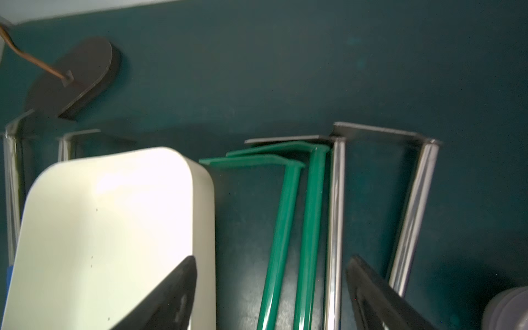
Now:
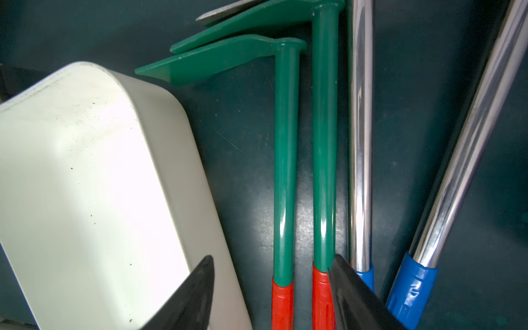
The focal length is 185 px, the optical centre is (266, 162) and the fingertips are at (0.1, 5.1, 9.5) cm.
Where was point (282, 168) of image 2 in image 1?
[278, 244]
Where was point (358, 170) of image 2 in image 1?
[333, 256]
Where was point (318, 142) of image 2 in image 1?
[306, 229]
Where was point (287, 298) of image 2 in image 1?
out of view
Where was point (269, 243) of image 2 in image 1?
[253, 314]
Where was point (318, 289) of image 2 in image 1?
out of view
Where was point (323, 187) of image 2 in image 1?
[306, 265]
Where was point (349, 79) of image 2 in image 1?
[330, 190]
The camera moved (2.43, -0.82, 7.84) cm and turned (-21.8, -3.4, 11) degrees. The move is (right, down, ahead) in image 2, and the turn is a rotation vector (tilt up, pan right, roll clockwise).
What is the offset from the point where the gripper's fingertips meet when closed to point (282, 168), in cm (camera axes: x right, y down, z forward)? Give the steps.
Match in image 1: (278, 244)
Lens distortion: small, but non-square pixels can throw off triangulation
Estimated depth: about 18.2 cm
Right of the camera = (x - centre x) * depth / focal length = (282 - 266) * 18.2 / 185 = 1.6 cm
Down from the camera = (y - centre y) * depth / focal length = (168 - 162) * 18.2 / 185 = 0.6 cm
From the fingertips = (right, down, depth) - fingertips = (1.6, 0.6, 18.2) - (0.1, 5.1, 9.5) = (1.5, -4.5, 8.7) cm
If I closed now, would that point be between the fingertips? no
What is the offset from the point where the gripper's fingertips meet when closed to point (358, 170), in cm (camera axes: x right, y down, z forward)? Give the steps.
Match in image 1: (333, 256)
Lens distortion: small, but non-square pixels can throw off triangulation
Estimated depth: about 16.9 cm
Right of the camera = (x - centre x) * depth / focal length = (358 - 266) * 16.9 / 185 = 8.4 cm
Down from the camera = (y - centre y) * depth / focal length = (170 - 162) * 16.9 / 185 = 0.7 cm
From the fingertips = (right, down, depth) - fingertips = (8.4, 0.7, 16.9) - (0.1, 5.1, 9.5) = (8.3, -4.4, 7.4) cm
If I closed now, would that point be between the fingertips? no
